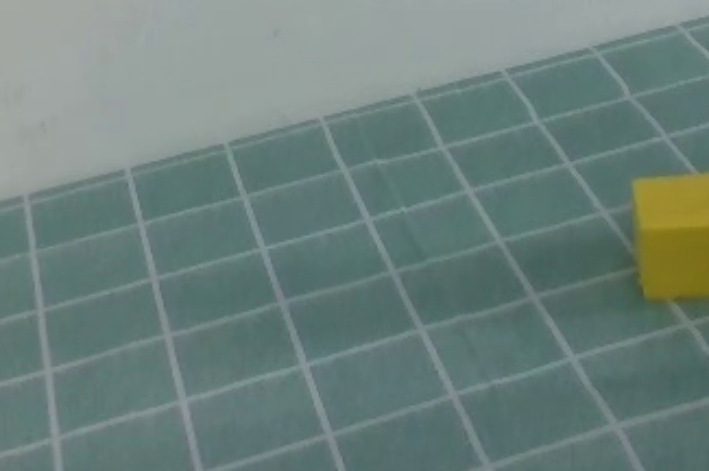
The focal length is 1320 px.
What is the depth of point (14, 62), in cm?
61.5
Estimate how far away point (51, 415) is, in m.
0.520
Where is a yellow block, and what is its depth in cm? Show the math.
Location: (681, 212)
Edge pixels: (680, 177), (687, 295)
Size in pixels = √((687 - 680)² + (295 - 177)²) = 118 px
True size ≈ 4.8 cm
Depth = focal length · true size / size in pixels = 1320 · 4.8 / 118 = 53.7 cm
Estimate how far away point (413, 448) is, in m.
0.486
